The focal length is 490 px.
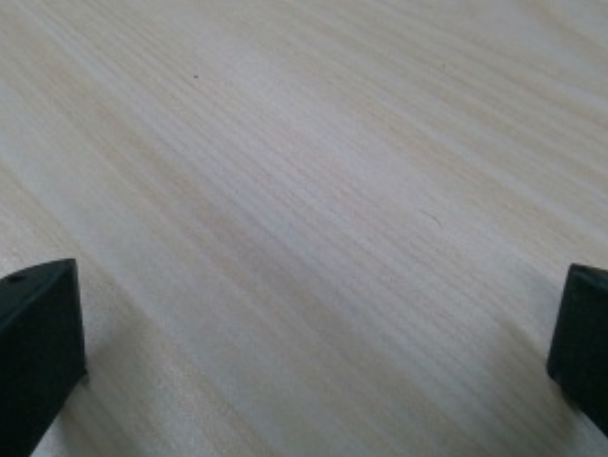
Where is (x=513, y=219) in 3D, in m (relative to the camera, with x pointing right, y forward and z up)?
(0.048, 0.116, 0.002)

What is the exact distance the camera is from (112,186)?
4.44 inches

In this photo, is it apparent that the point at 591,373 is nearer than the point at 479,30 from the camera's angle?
Yes

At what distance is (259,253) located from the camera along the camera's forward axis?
0.107 m

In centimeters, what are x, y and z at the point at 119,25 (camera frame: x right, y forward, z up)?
(-5.4, 13.9, 6.0)

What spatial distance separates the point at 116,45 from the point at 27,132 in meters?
0.037

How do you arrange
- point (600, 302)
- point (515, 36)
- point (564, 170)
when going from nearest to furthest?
point (600, 302), point (564, 170), point (515, 36)

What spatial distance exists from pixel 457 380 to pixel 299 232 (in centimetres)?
4.4

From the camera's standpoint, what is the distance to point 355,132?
125mm

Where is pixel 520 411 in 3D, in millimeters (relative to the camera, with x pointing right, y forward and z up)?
(41, 95, -35)

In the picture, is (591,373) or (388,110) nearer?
(591,373)

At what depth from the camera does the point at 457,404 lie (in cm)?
9.4

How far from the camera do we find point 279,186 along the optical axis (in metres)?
0.116

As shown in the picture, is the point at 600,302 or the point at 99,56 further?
the point at 99,56

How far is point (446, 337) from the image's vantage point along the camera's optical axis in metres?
0.101

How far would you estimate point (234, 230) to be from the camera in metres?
0.109

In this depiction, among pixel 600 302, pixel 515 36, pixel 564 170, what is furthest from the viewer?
pixel 515 36

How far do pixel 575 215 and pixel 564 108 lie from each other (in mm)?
33

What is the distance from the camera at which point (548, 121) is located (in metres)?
0.131

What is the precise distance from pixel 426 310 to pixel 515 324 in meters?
0.018

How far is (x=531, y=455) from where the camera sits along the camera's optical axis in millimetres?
91

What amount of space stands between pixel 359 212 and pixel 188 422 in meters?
0.058
